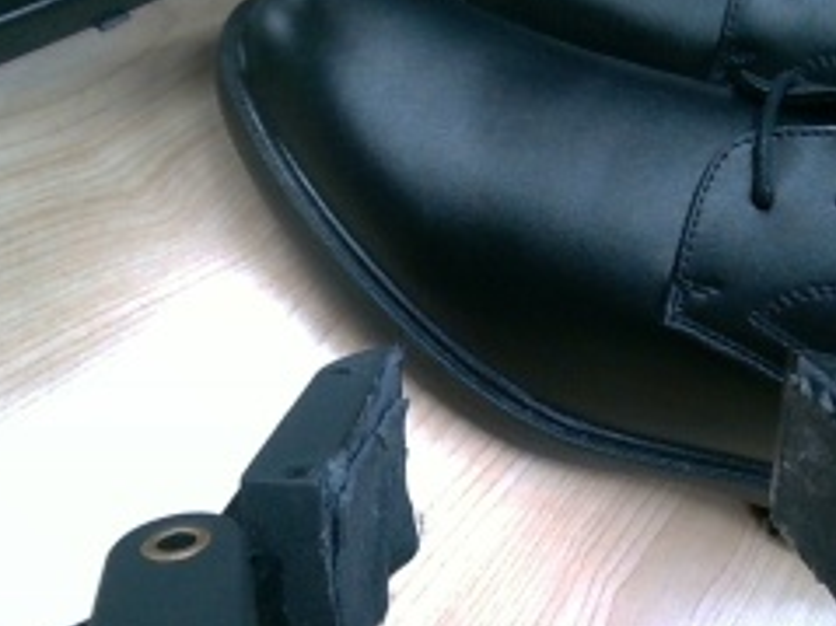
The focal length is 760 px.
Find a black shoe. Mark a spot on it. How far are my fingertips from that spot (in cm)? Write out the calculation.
Where the fingertips would meet: pixel (582, 445), depth ≈ 11.4 cm
Black shoe: pixel (617, 229), depth ≈ 17.5 cm
Forward = object depth - fingertip depth = 17.5 - 11.4 = 6.1 cm
Right of the fingertips ≈ 1.3 cm
Down from the fingertips ≈ -4.6 cm
Distance = √(forward² + right² + down²) = √(6.1² + 1.3² + (-4.6)²) = 7.7 cm
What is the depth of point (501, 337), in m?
0.190
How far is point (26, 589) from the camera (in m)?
0.157
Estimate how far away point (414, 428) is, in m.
0.203
